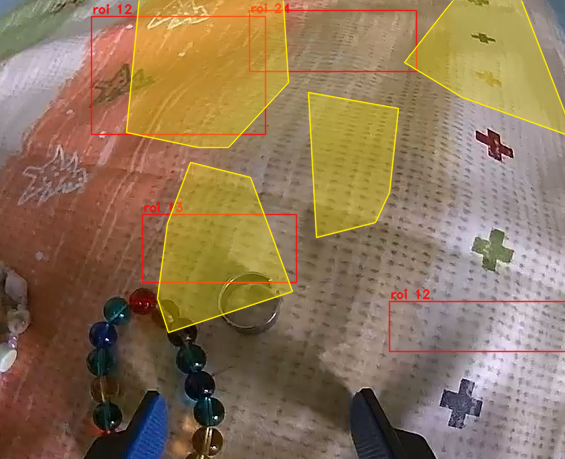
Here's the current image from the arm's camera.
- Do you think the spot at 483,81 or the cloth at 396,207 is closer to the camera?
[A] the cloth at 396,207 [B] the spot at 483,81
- [A] the cloth at 396,207
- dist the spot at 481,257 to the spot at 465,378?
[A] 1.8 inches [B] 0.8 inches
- [A] 1.8 inches
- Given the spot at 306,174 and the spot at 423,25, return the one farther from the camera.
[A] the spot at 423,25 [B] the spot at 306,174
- [A] the spot at 423,25
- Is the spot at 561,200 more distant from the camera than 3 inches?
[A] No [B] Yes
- [B] Yes
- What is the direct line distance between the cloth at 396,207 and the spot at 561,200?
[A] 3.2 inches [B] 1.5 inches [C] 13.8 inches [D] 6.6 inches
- [A] 3.2 inches
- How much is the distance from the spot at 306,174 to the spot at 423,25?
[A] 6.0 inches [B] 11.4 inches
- [A] 6.0 inches
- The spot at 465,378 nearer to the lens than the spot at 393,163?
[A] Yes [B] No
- [A] Yes
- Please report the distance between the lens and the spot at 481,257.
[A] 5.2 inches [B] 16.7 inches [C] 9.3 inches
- [A] 5.2 inches
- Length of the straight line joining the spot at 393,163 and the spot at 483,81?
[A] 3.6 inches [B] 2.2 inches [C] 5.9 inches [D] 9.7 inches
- [A] 3.6 inches
